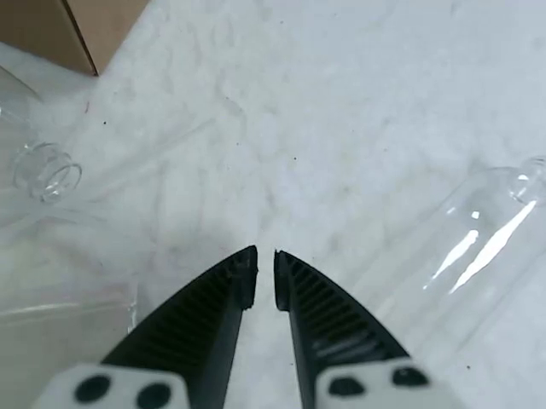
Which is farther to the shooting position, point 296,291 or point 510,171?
point 510,171

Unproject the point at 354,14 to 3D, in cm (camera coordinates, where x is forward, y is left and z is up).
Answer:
(20.2, -3.8, 9.9)

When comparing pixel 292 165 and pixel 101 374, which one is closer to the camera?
pixel 101 374

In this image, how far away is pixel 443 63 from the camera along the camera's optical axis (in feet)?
0.658

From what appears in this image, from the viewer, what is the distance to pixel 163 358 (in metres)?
0.083

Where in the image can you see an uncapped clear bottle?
[461,246]

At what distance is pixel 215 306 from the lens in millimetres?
102

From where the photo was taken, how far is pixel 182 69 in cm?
17.7

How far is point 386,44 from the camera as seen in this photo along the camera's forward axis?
0.653ft

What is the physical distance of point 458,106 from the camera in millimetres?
193

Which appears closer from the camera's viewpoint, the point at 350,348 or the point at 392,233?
the point at 350,348

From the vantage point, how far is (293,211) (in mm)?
163

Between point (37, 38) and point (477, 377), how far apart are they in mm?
222

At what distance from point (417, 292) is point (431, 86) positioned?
10.4 cm

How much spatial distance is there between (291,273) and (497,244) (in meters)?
0.107

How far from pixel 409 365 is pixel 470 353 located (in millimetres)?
94

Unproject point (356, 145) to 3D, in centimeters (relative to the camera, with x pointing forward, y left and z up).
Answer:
(17.8, -3.4, 2.8)

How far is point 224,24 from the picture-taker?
7.41 inches
